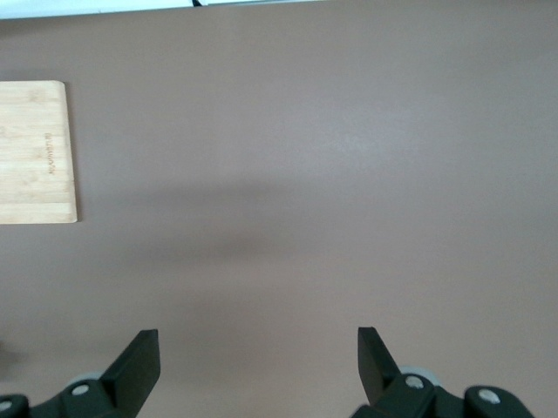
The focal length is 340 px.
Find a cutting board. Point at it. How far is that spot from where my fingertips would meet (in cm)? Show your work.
Where the fingertips would meet: pixel (258, 333), depth: about 16.4 cm
Cutting board: pixel (37, 192), depth: about 57.5 cm
Ahead = object depth - fingertip depth = 57.5 - 16.4 = 41.1 cm
Right of the fingertips: about -40.8 cm
Down from the fingertips: about -9.1 cm
Distance = sqrt(ahead^2 + right^2 + down^2) = sqrt(41.1^2 + (-40.8)^2 + (-9.1)^2) = 58.6 cm
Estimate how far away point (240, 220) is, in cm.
58.4
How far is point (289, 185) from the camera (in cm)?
57.3
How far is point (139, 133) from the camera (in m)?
0.567
